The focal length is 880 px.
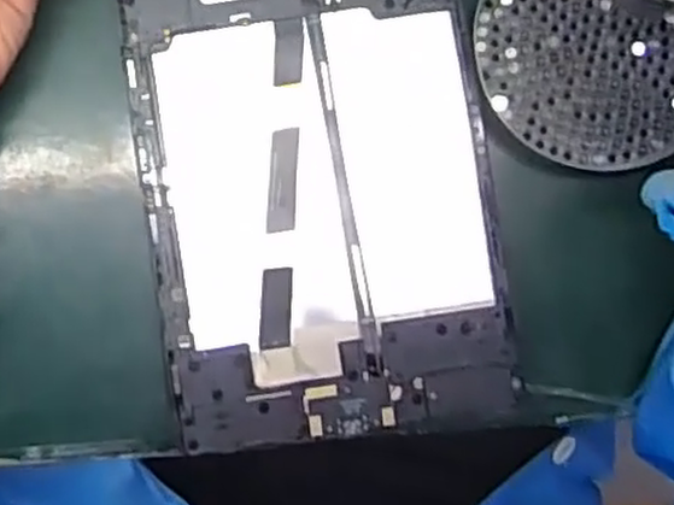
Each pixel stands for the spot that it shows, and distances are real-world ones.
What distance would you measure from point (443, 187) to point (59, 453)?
0.702 feet

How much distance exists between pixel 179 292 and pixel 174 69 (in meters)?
0.098

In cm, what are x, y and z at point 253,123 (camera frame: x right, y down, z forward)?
(-3.7, -5.7, 38.4)

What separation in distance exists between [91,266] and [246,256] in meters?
0.078

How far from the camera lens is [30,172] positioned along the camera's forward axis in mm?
403

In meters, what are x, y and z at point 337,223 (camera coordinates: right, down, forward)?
(-0.001, -0.013, 0.389)

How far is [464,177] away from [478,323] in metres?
0.064

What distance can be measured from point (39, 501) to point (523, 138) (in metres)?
0.360

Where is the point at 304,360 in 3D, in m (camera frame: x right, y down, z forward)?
(-0.015, 0.047, 0.389)

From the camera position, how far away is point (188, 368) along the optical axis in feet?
1.262

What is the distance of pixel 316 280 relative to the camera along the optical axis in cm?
38.9

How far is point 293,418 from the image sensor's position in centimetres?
38.8

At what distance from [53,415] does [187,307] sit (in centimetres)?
8.6

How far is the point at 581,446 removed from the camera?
24.04 inches

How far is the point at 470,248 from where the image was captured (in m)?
0.396

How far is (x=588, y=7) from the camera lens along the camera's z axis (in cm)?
40.8

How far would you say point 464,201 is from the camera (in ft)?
1.297

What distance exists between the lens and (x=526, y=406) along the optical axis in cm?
41.7
